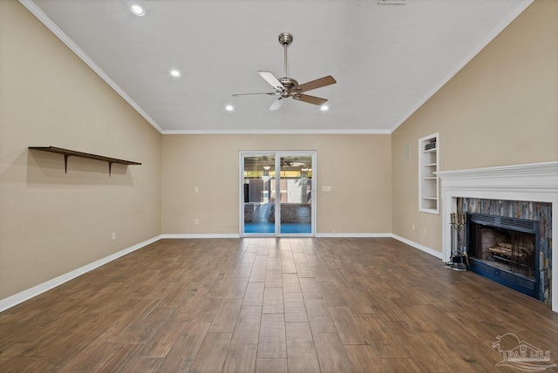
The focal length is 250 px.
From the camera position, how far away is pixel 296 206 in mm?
6012

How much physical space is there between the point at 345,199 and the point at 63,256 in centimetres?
519

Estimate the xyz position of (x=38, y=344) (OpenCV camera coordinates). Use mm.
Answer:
(-1818, 1198, 1871)

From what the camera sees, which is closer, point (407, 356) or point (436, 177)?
point (407, 356)

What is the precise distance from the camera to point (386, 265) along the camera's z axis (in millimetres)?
3775

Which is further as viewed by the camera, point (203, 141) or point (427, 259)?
point (203, 141)

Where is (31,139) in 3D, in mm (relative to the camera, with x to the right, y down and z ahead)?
(-2734, -526, 2734)

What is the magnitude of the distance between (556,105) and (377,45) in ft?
6.40

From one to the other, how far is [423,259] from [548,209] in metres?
1.86

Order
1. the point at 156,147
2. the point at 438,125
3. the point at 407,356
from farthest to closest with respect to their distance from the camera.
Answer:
1. the point at 156,147
2. the point at 438,125
3. the point at 407,356

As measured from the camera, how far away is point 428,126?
14.6 feet

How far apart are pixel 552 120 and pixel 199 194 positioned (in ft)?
19.1

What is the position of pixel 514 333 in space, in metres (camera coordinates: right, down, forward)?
(1.91, 1.19, 2.00)

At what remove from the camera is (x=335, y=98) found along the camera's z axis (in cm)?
451

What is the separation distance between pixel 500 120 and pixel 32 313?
5455mm

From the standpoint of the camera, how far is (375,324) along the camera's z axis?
2131 millimetres

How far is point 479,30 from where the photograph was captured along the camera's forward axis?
3020mm

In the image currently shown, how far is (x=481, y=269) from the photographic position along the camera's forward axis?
131 inches

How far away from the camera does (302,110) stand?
198 inches

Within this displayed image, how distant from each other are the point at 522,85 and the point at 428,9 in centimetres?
134

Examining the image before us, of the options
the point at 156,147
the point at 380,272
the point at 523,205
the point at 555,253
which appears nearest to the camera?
the point at 555,253

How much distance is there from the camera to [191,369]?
1.61 metres

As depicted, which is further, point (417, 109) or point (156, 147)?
point (156, 147)
